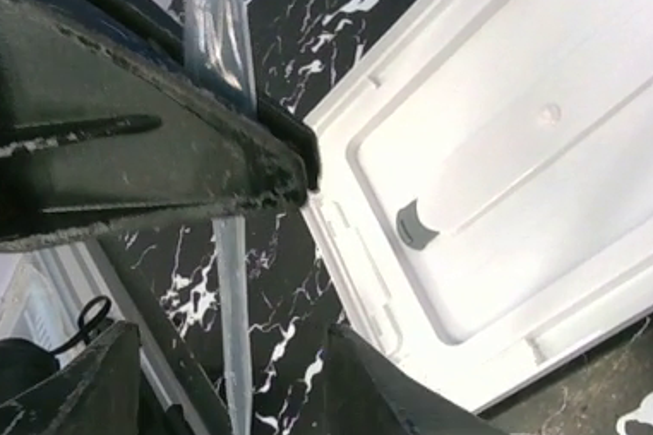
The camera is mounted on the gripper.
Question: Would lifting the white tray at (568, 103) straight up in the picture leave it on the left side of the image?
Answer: no

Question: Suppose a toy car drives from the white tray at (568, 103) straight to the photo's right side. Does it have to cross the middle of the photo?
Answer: no

